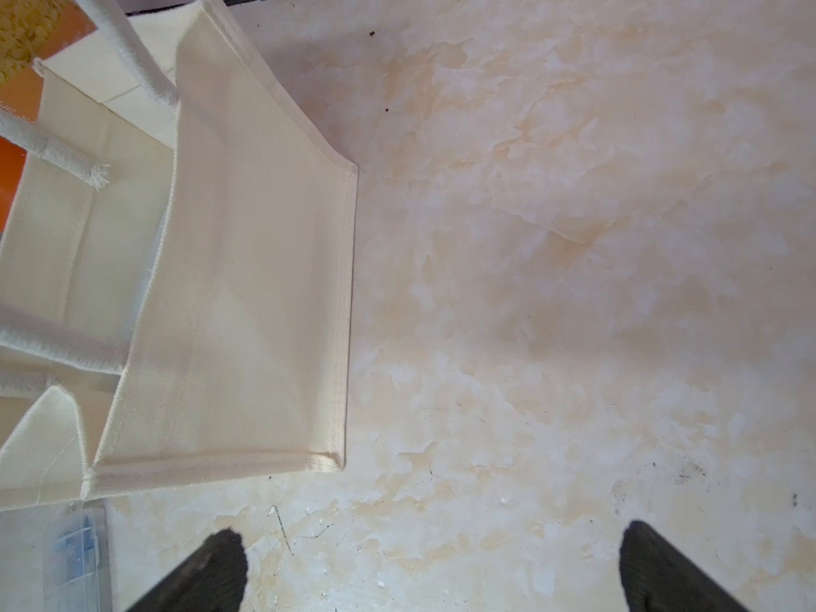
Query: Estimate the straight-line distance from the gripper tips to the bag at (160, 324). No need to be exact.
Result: 0.15 m
